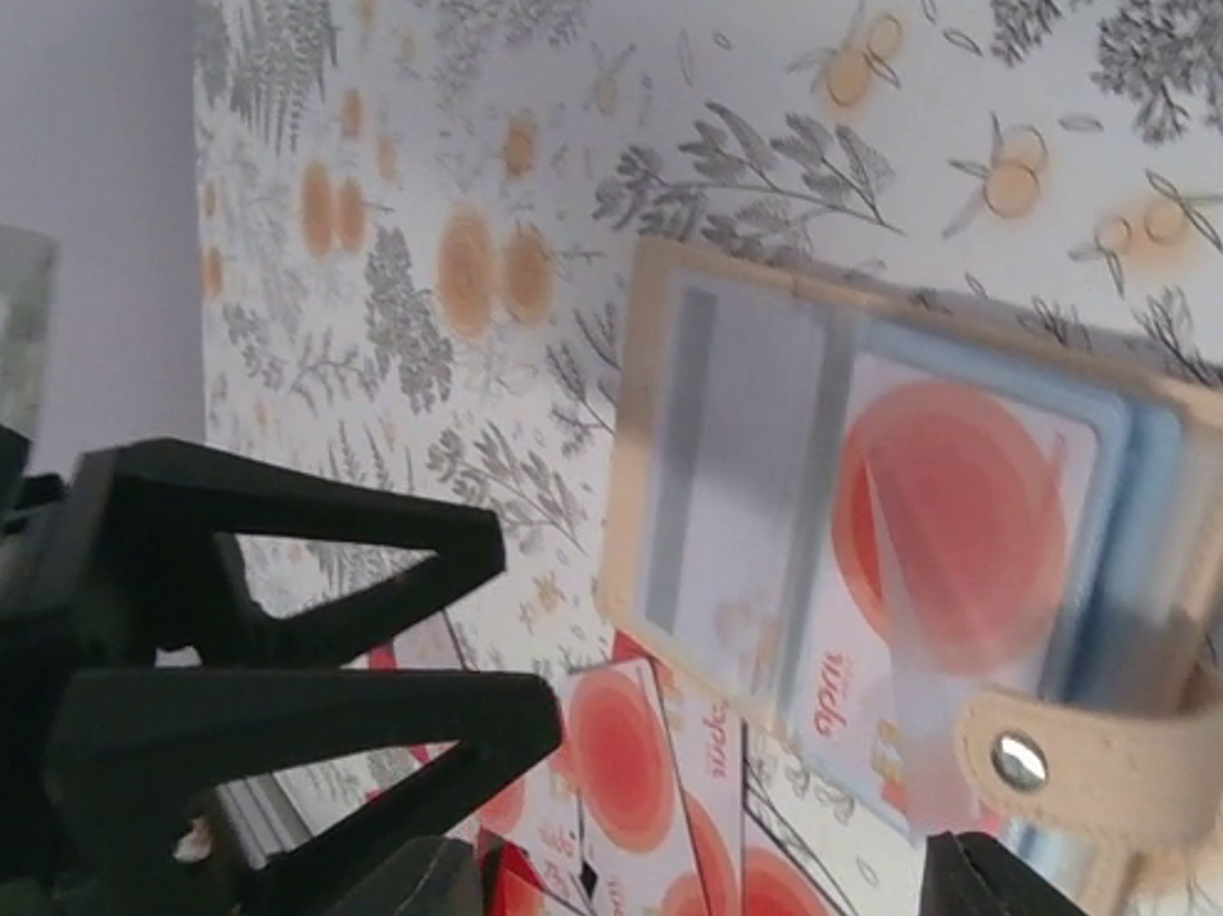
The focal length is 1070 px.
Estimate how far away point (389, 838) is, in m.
0.188
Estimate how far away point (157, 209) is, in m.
0.652
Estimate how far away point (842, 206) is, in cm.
21.8
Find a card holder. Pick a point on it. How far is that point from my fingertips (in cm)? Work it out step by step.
Where the fingertips would meet: at (714, 890), depth ≈ 9.5 cm
Card holder: at (763, 352), depth ≈ 22.9 cm
Forward = object depth - fingertip depth = 22.9 - 9.5 = 13.4 cm
Right of the fingertips ≈ 1.3 cm
Down from the fingertips ≈ -6.8 cm
Straight-line distance = √(forward² + right² + down²) = √(13.4² + 1.3² + (-6.8)²) = 15.1 cm
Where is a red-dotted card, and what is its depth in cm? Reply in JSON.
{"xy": [639, 842], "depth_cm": 30.1}
